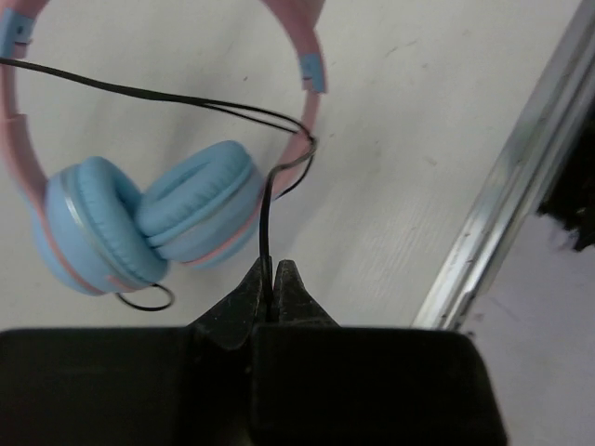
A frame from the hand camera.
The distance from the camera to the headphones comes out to 19.8 centimeters.
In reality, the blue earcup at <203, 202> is 7.8 centimeters wide.
